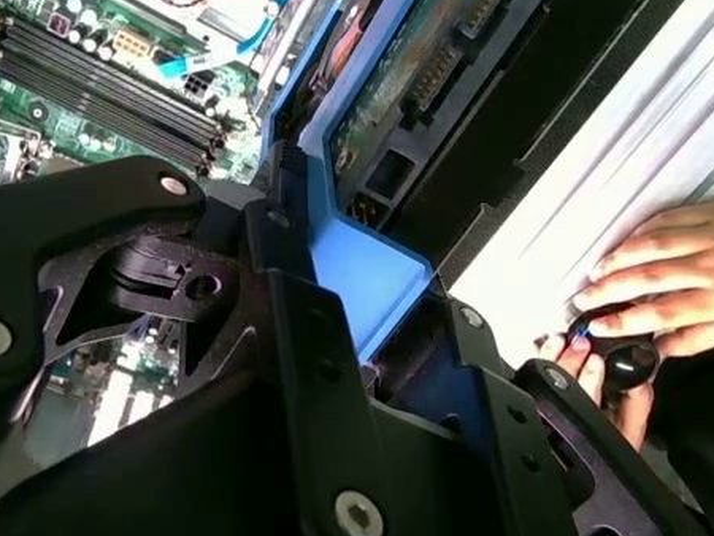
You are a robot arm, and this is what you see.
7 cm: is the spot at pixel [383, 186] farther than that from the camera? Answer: yes
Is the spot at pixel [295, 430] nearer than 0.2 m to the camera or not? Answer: yes
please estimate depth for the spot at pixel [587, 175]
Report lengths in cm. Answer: Close to 43.4 cm.
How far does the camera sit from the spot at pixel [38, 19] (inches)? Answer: Depth: 12.8 in.
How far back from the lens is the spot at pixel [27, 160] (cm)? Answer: I'd estimate 36.4 cm.
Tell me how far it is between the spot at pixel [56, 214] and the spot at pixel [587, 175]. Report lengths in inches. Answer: About 15.9 in apart.
